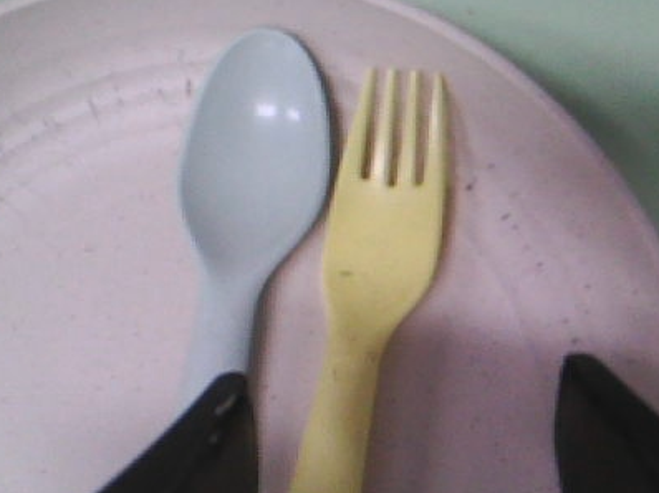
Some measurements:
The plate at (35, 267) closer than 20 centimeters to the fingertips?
yes
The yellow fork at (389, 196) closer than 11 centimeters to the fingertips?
yes
